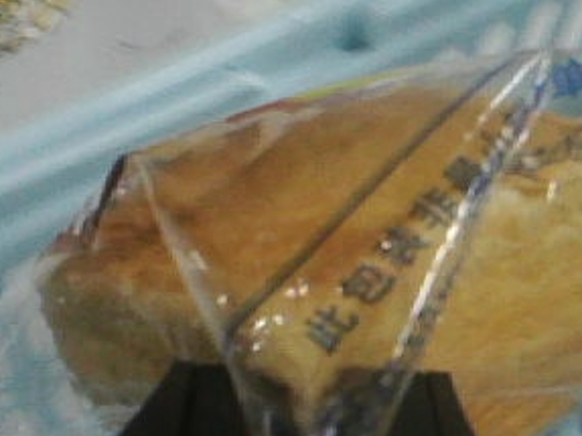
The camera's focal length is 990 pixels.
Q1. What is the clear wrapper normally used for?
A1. It is used to keep food clean and fresh.

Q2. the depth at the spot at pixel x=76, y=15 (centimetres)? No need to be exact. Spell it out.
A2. Forty-eight centimetres

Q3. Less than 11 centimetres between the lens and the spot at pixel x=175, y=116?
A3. No

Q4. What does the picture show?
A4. A golden-brown, bread-like item in a clear plastic wrapper with dark printed characters sits on a light blue surface, with dark gripper tips at the bottom edge.

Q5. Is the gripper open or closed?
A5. It looks partly open.

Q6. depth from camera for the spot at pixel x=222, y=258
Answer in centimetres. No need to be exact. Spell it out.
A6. Twelve centimetres

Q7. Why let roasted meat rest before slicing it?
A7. Resting helps the meat hold on to its juices when it is cut.

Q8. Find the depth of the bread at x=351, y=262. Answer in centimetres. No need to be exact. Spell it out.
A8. Eleven centimetres

